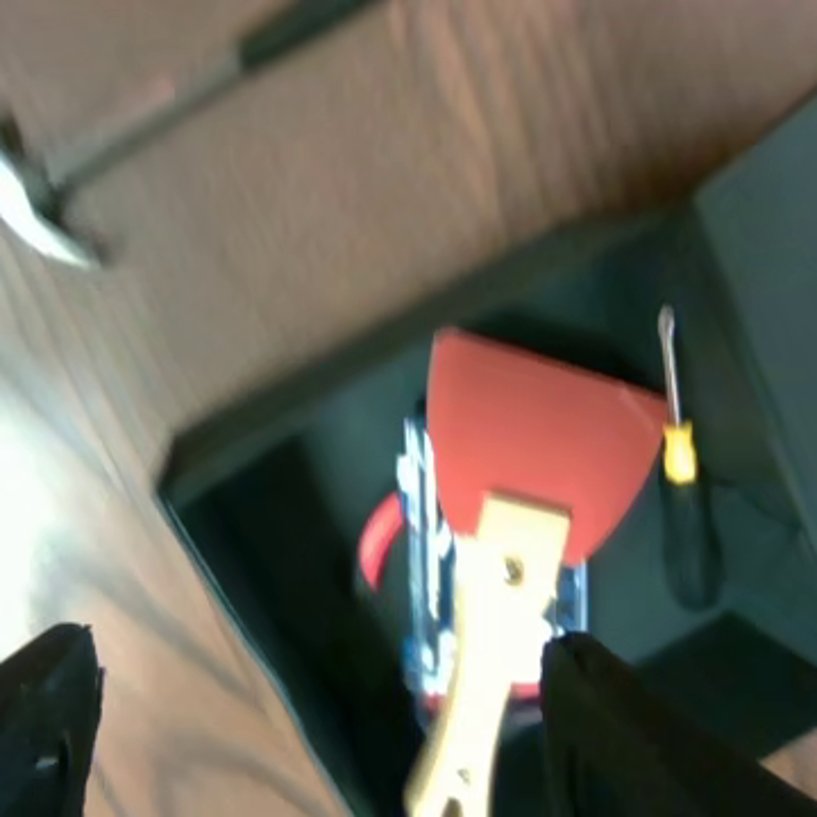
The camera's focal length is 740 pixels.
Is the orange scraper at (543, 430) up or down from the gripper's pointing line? It's down.
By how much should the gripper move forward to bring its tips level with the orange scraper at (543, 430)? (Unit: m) Close to 0.158 metres.
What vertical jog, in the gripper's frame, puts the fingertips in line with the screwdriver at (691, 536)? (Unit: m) Move 0.117 metres down.
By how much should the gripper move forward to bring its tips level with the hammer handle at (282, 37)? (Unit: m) Close to 0.232 metres.
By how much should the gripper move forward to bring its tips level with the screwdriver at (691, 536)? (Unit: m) Close to 0.191 metres.
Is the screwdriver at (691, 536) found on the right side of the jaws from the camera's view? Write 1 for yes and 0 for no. 1
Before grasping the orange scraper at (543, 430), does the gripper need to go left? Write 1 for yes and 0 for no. 0
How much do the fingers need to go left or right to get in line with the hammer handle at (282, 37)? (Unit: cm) 1.6 centimetres left.
